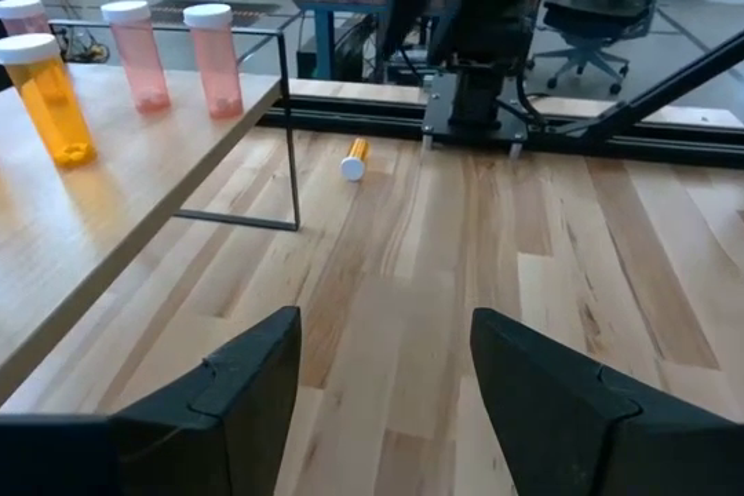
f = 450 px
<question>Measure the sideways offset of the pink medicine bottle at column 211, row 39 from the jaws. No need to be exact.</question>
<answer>It comes to 0.10 m to the left.</answer>
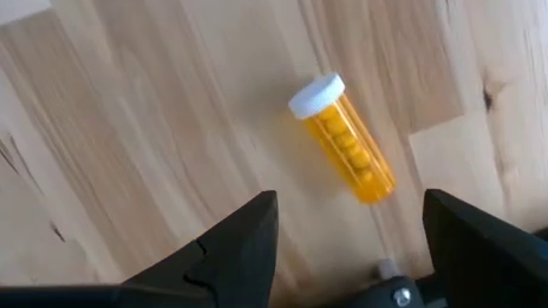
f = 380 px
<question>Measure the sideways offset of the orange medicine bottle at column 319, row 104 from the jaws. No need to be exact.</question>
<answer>It comes to 0.01 m to the left.</answer>
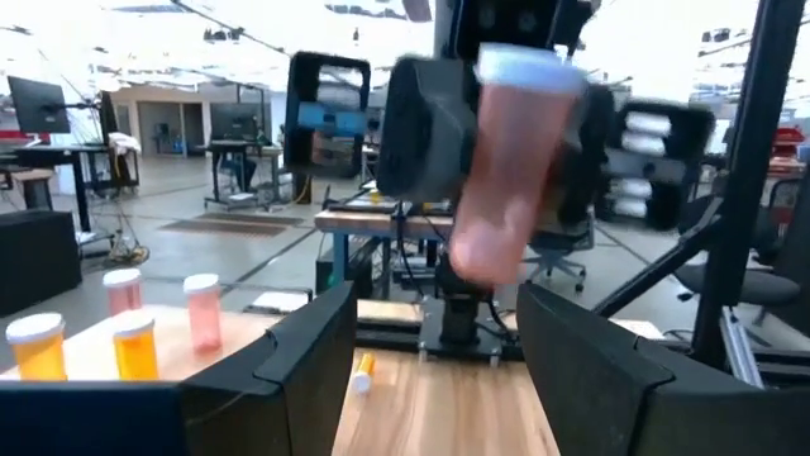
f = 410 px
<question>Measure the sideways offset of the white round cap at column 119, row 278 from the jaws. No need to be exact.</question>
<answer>It comes to 0.26 m to the left.</answer>
